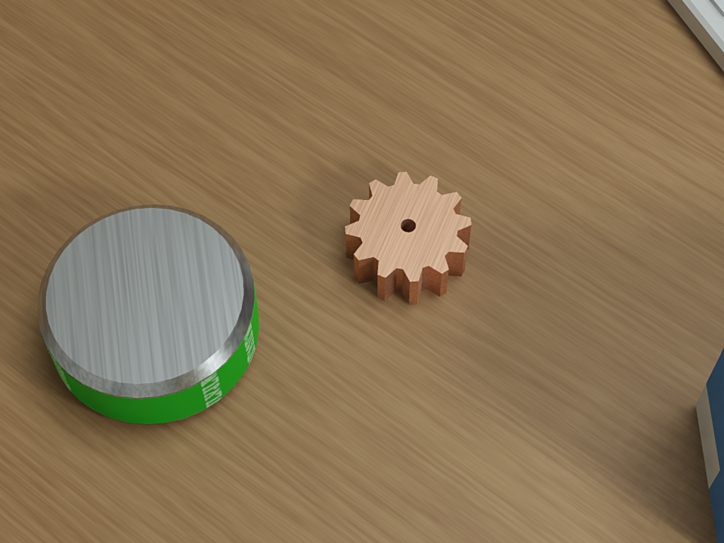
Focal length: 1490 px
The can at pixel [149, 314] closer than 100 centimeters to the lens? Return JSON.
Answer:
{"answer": true}
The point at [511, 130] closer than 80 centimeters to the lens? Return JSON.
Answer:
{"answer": true}
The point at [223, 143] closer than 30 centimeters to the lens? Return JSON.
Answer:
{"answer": false}
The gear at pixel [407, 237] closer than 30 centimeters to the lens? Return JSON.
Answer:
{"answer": false}
